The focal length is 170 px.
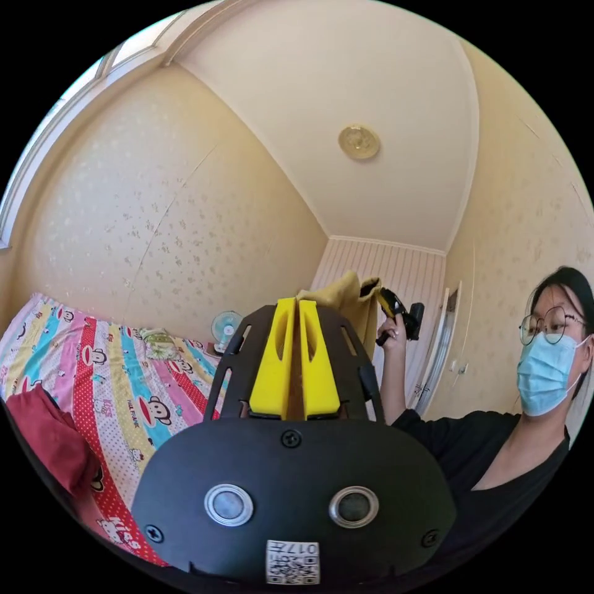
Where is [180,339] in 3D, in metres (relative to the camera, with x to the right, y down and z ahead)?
(-1.176, 0.350, 1.469)

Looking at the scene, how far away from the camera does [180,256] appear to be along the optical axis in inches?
52.31

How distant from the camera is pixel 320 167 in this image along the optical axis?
5.676 feet

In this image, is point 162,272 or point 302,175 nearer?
point 162,272

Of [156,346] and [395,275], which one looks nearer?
[156,346]

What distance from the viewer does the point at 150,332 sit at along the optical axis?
1.12 m

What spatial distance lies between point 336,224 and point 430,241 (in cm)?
155.4

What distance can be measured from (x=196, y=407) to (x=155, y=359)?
0.53 m

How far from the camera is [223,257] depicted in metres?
1.68

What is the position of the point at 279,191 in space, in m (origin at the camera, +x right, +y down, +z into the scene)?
(-0.271, -1.468, 2.003)

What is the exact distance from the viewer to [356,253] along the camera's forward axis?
112.06 inches

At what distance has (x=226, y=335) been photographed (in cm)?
160.0

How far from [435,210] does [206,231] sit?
8.404 feet

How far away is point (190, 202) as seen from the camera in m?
1.25

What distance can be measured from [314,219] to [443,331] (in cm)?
247.7

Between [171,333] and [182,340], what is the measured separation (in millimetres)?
140

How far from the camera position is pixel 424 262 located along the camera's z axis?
2247 mm

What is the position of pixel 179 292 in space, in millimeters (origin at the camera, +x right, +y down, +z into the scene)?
(-1126, -101, 1396)

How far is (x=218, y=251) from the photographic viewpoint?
5.304ft

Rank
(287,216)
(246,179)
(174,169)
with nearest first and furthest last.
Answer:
1. (174,169)
2. (246,179)
3. (287,216)

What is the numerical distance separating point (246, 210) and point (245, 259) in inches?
21.98

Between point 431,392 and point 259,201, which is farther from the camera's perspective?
point 259,201

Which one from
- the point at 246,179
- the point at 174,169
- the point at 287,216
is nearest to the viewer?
the point at 174,169
